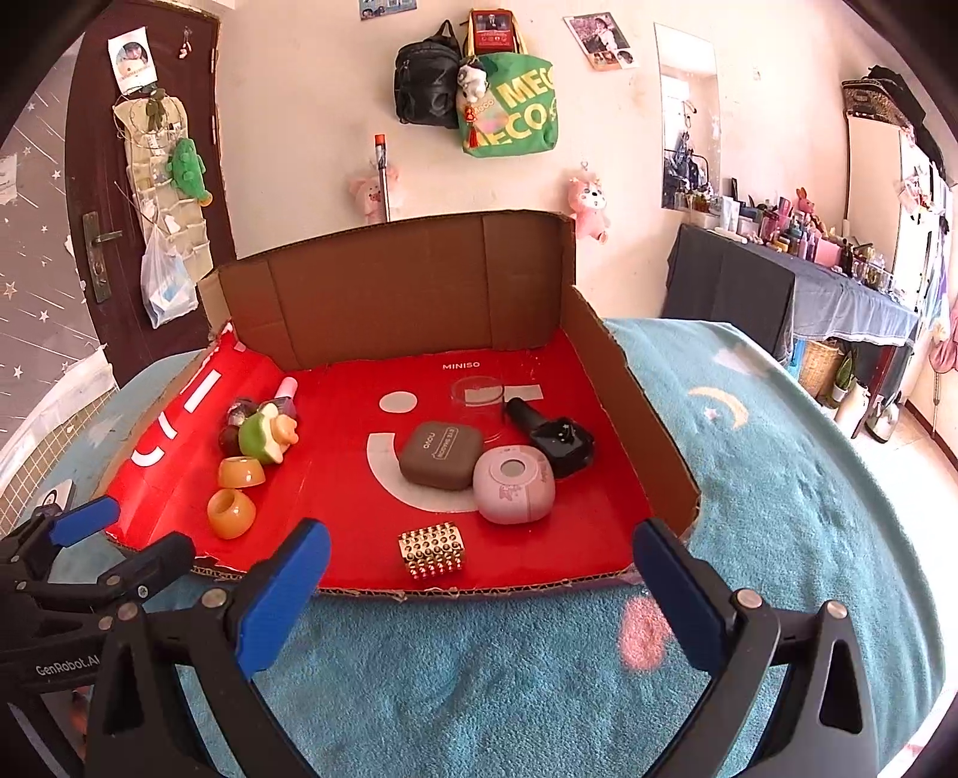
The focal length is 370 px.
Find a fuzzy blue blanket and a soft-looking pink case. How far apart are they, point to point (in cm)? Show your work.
Fuzzy blue blanket: at (479, 669), depth ≈ 13.8 cm
Soft-looking pink case: at (514, 486), depth ≈ 19.2 cm
Offset across the image ≈ 8.0 cm
Depth offset = 19.2 - 13.8 = 5.4 cm
Straight-line distance = √(offset across the image² + depth offset²) = √(8.0² + 5.4²) = 9.7 cm
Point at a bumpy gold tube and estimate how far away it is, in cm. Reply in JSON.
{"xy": [431, 550], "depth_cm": 16.6}
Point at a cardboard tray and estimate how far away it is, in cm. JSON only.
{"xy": [383, 280], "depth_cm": 31.6}
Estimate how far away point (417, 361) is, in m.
0.357
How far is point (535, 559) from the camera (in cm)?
18.2
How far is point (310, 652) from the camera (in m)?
0.142
